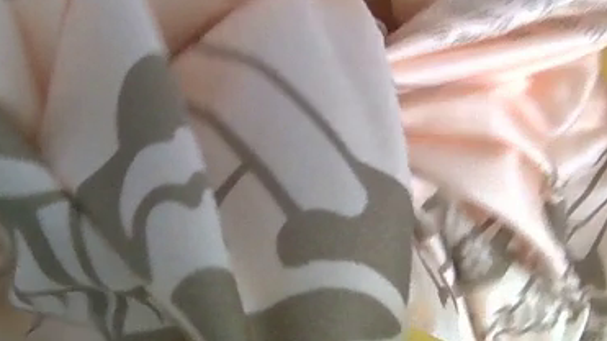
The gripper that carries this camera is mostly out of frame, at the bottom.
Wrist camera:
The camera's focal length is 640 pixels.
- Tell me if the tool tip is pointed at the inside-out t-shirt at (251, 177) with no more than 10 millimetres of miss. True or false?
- false
